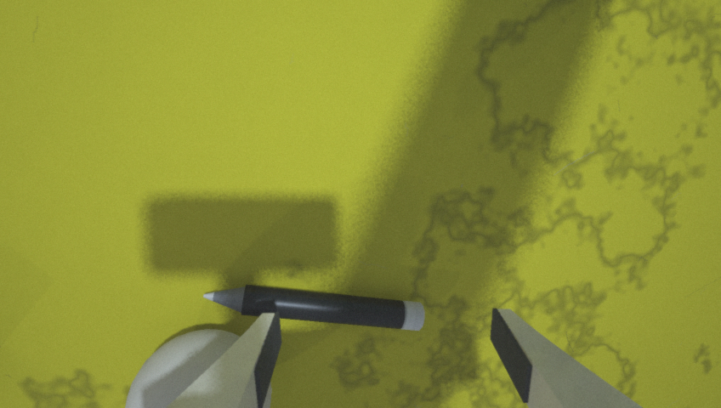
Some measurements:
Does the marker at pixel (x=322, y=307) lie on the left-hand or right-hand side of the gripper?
left
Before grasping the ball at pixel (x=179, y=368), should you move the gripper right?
no
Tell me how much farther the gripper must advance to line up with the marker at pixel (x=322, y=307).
about 4.7 cm
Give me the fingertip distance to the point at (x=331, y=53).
about 13.4 cm
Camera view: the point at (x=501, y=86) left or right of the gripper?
right
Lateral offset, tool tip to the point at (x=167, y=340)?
11.8 cm to the left
